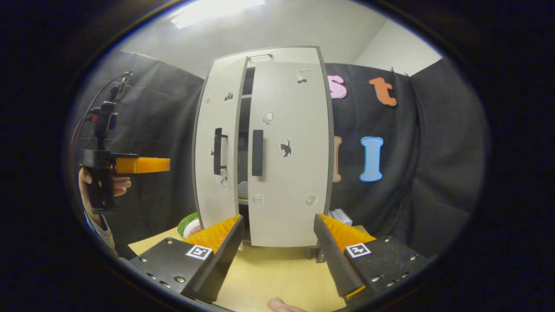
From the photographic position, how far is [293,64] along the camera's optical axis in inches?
16.56

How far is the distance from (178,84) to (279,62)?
3.397 ft

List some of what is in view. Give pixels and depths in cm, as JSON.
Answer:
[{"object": "shoe cabinet", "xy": [277, 56], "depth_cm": 44.9}]

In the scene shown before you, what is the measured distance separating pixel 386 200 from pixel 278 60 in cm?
110.0

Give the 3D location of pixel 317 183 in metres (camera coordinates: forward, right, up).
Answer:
(0.409, 0.121, -0.086)

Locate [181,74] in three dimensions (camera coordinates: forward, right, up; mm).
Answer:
(797, -892, 884)

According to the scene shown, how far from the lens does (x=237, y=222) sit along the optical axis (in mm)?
126

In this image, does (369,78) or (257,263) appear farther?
(369,78)

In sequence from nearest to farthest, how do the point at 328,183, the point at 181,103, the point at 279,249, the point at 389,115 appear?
the point at 328,183, the point at 279,249, the point at 389,115, the point at 181,103

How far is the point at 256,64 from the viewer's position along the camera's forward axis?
44.3 centimetres

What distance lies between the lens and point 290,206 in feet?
1.38

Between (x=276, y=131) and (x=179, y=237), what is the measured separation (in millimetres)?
795

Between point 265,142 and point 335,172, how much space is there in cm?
55.0

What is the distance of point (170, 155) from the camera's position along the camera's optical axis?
87.7 cm

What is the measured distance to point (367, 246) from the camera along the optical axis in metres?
0.06

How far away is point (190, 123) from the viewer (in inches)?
39.69

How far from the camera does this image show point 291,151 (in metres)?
0.42
